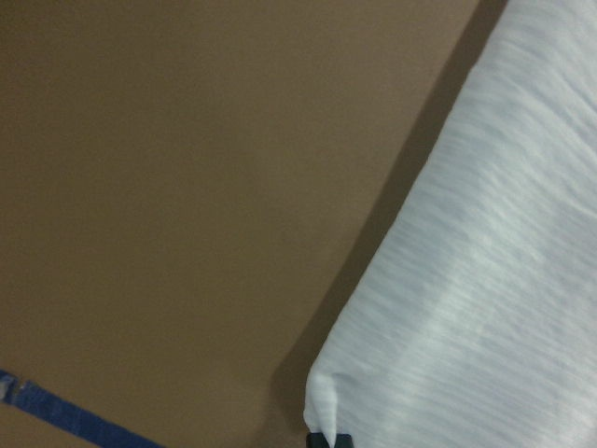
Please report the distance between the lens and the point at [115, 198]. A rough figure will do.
about 14 centimetres

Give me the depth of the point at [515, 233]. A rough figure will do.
about 16 centimetres

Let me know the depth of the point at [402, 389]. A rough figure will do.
about 16 centimetres

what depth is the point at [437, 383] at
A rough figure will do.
about 16 centimetres

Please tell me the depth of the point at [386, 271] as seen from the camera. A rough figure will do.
about 16 centimetres

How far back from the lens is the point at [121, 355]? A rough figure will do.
about 15 centimetres

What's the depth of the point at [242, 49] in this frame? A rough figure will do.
about 14 centimetres

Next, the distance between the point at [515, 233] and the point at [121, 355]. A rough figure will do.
about 15 centimetres

